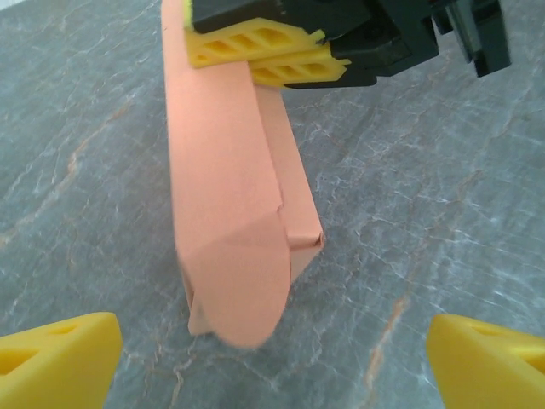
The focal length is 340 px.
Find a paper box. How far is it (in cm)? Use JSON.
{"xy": [249, 229], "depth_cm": 9.3}
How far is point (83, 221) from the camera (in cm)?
23.8
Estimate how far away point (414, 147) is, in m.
0.247
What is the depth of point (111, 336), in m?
0.091
